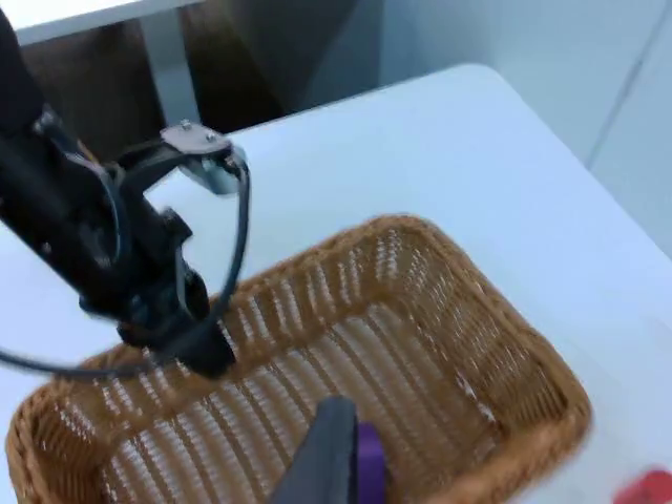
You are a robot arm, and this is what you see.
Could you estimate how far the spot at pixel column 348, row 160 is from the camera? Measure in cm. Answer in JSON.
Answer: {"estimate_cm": 73}
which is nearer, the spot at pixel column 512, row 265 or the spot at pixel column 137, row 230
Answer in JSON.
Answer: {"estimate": "spot at pixel column 137, row 230"}
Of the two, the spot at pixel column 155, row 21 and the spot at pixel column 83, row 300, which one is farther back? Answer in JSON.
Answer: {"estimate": "spot at pixel column 155, row 21"}
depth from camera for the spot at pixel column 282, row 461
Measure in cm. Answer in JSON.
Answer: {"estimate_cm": 53}
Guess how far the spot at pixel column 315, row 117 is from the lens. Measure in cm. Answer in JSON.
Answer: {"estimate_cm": 77}
